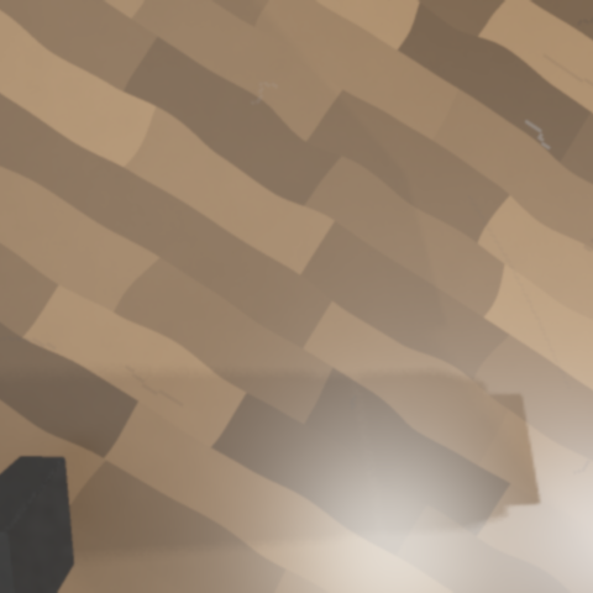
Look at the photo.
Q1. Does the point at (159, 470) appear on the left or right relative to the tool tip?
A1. Left.

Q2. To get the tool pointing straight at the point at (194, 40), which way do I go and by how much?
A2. 1.0 inches left, then 2.7 inches up.

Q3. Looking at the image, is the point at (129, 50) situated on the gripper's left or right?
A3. Left.

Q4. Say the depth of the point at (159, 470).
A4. 5.1 inches.

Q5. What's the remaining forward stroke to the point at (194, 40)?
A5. 1.4 inches.

